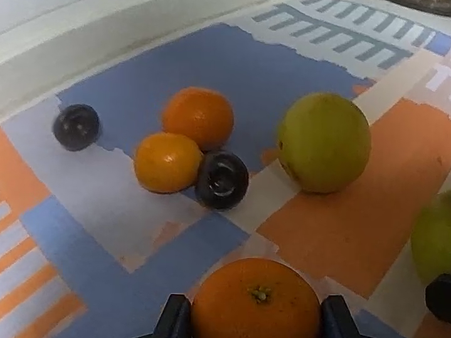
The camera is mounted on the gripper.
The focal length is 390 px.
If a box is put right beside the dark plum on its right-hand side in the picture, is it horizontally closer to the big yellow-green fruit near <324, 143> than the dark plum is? yes
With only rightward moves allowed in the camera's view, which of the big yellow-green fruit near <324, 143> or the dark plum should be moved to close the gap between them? the dark plum
